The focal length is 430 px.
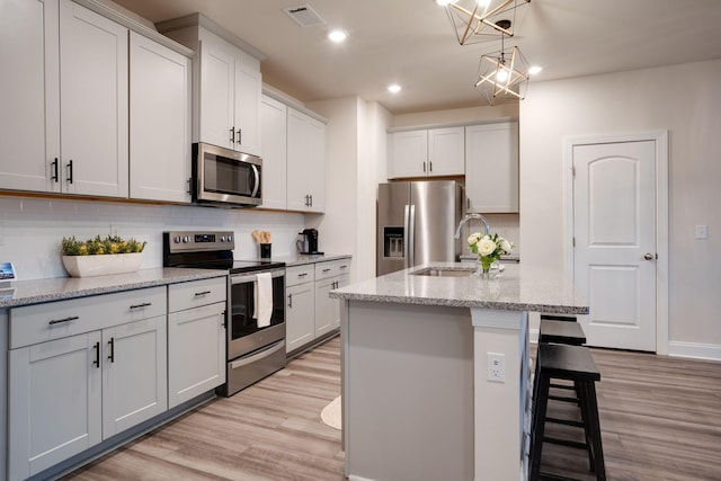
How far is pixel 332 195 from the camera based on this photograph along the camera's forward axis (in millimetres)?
4941

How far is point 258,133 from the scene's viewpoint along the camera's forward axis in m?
3.68

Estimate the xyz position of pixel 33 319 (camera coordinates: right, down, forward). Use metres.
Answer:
(-1.39, 0.34, 1.84)

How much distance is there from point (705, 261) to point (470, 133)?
2609mm

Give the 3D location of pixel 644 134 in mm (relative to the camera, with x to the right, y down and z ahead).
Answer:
(2682, -999, 4074)

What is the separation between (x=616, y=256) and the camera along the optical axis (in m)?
4.19

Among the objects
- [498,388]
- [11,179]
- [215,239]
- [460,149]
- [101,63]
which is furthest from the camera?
[460,149]

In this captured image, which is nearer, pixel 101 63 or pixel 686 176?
pixel 101 63

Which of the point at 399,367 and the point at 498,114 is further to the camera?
the point at 498,114

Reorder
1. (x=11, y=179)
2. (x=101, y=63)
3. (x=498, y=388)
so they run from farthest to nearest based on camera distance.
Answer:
(x=101, y=63) → (x=11, y=179) → (x=498, y=388)

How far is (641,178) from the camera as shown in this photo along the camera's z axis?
411cm

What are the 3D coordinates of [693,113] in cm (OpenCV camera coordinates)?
(305, -117, 396)

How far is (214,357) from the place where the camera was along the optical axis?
2.87m

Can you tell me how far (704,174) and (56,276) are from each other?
203 inches

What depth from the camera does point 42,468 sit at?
1873 mm

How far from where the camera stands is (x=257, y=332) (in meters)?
3.27

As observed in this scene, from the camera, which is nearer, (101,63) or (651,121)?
(101,63)

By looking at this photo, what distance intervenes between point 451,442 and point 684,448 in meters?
1.46

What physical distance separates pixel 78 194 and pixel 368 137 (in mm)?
3298

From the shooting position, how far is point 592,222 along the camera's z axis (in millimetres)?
4254

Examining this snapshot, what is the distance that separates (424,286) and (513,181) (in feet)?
10.7

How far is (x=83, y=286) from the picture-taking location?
2113 millimetres

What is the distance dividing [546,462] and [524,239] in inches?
105
